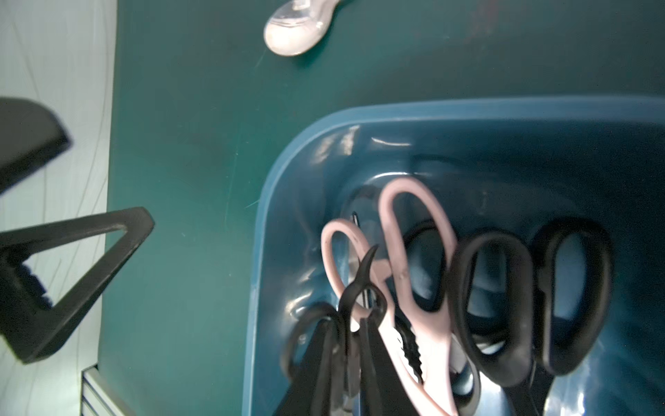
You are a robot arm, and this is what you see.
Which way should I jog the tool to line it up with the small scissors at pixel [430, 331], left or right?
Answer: right
